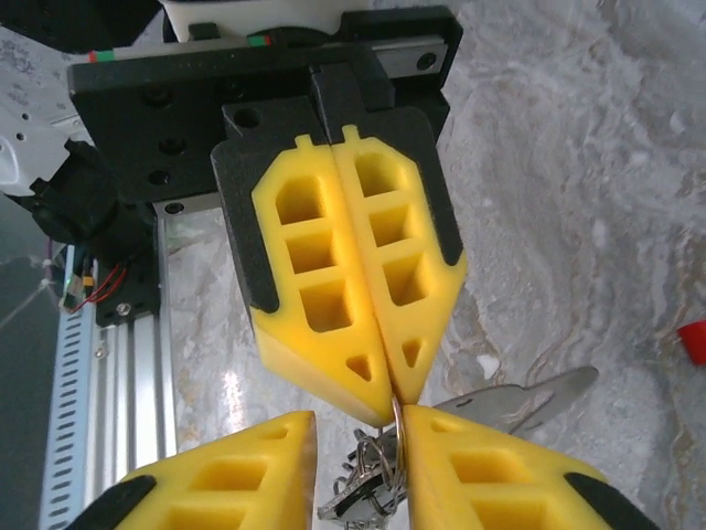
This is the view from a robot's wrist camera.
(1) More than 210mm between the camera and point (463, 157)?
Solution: yes
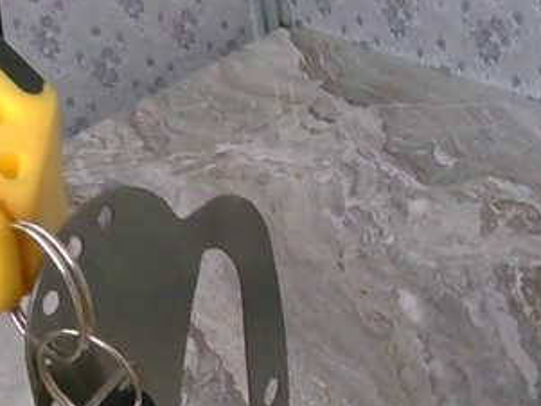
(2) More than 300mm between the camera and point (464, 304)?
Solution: yes
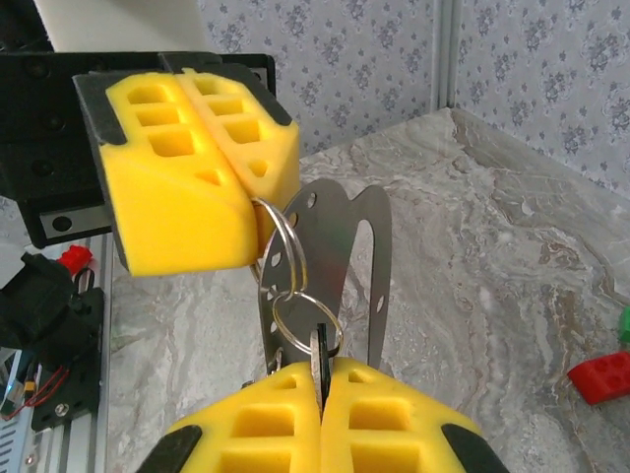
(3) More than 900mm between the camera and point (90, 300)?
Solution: no
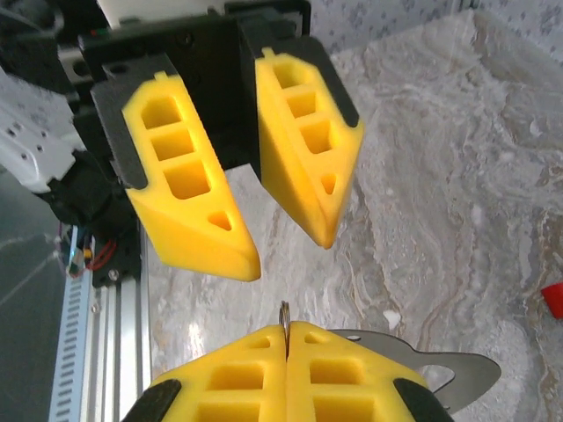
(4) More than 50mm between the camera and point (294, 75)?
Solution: yes
